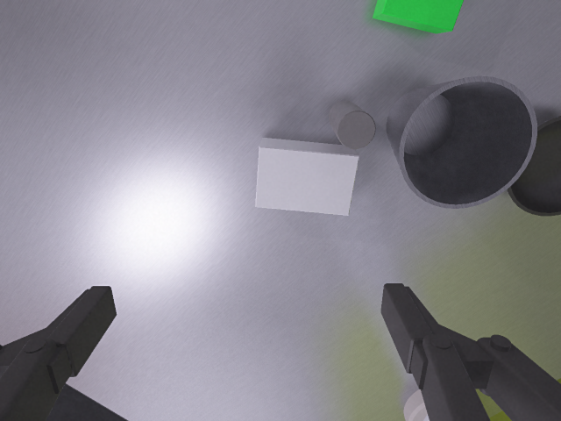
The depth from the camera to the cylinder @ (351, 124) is 24.1 centimeters.
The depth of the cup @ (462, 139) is 28.5 centimeters.
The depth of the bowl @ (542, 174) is 31.1 centimeters.
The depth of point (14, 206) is 34.3 centimeters.
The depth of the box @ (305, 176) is 28.6 centimeters.
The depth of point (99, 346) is 40.9 centimeters.
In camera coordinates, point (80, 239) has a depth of 35.5 centimeters.
